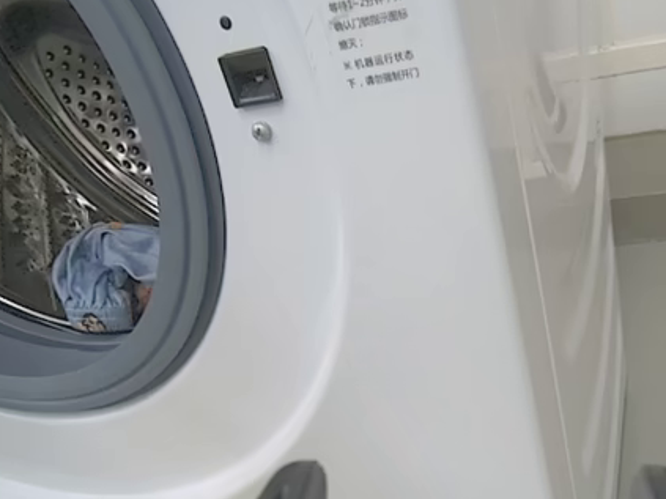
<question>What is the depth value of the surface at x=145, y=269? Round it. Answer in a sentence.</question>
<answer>The distance from the camera to the surface at x=145, y=269 comes out to 50 centimetres.</answer>
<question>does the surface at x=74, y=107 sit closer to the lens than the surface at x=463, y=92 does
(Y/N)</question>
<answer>N</answer>
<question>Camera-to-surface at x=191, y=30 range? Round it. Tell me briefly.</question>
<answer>The surface at x=191, y=30 is at a depth of 32 centimetres.</answer>
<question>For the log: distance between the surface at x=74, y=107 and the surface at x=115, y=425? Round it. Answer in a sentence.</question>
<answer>The surface at x=115, y=425 lies at a distance from the surface at x=74, y=107 of about 36 centimetres.</answer>
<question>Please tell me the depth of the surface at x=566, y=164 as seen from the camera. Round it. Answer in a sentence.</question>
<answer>As far as I can tell, the surface at x=566, y=164 is 43 centimetres from the camera.</answer>
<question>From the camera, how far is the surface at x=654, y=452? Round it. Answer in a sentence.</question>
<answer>Along the camera's viewing axis, the surface at x=654, y=452 is 65 centimetres out.</answer>
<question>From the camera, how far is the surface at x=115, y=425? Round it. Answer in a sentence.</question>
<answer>The z-distance from the camera to the surface at x=115, y=425 is 46 centimetres.</answer>
